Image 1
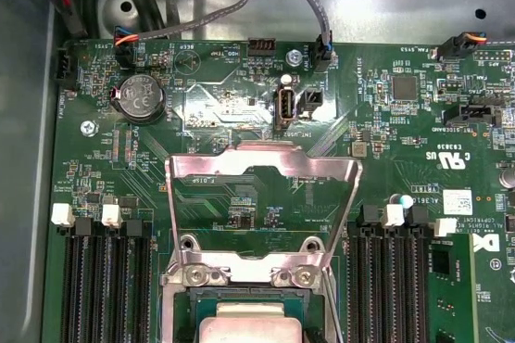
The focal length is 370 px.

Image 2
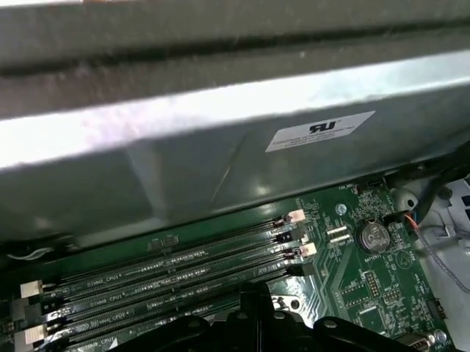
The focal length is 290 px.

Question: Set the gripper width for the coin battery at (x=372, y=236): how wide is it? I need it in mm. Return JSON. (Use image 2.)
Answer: {"value_mm": 22}

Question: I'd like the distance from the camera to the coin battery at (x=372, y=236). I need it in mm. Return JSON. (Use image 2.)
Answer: {"value_mm": 190}

